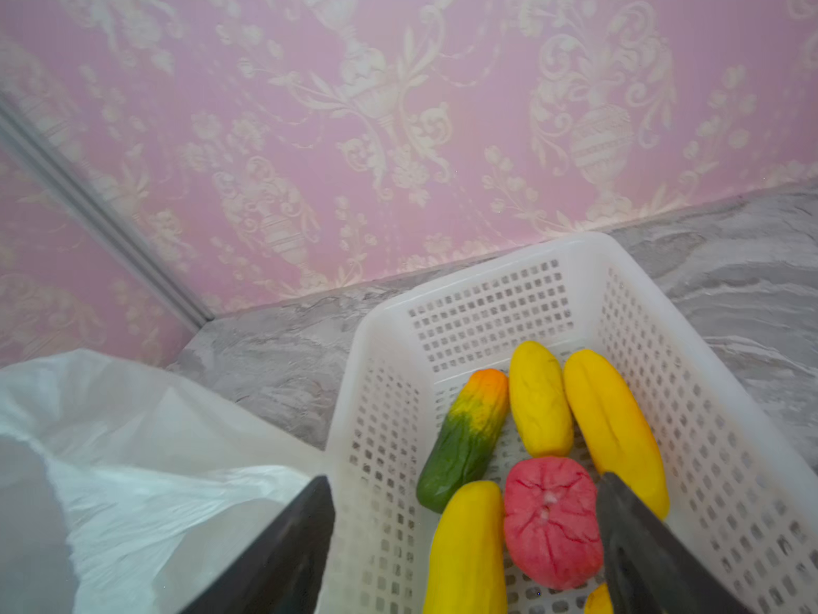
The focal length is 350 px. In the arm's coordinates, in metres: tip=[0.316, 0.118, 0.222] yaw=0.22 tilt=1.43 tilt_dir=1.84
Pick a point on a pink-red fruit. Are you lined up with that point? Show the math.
Pink-red fruit: at (549, 521)
Where the gripper would land if it went straight down: below the image
Gap right in the image: about 0.005 m
Gap up in the image: about 0.050 m
Image right, in the arm's axes = (cos(yaw), sin(yaw)) = (cos(0.22), sin(0.22)) = (0.976, 0.218)
Image up, in the arm's axes = (-sin(yaw), cos(yaw)) = (-0.218, 0.976)
Move = gap right * image right + gap up * image up = 0.005 * (0.976, 0.218) + 0.050 * (-0.218, 0.976) = (-0.006, 0.050) m
Target = tip + move = (0.316, 0.118) + (-0.006, 0.050) = (0.310, 0.168) m
Length of the move = sqrt((-0.006)^2 + 0.050^2) = 0.050 m
Lined up (within 0.02 m)? 0.050 >= 0.02, so no
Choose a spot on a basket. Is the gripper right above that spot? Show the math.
Basket: at (479, 279)
Where the gripper would land if it went straight down: below the image
Gap right in the image: about -0.016 m
Gap up in the image: about 0.264 m
Image right, in the arm's axes = (cos(yaw), sin(yaw)) = (cos(0.22), sin(0.22)) = (0.976, 0.218)
Image up, in the arm's axes = (-sin(yaw), cos(yaw)) = (-0.218, 0.976)
Move = gap right * image right + gap up * image up = -0.016 * (0.976, 0.218) + 0.264 * (-0.218, 0.976) = (-0.073, 0.254) m
Target = tip + move = (0.316, 0.118) + (-0.073, 0.254) = (0.243, 0.372) m
Length of the move = sqrt((-0.073)^2 + 0.254^2) = 0.264 m
Lined up (within 0.02 m)? 0.264 >= 0.02, so no
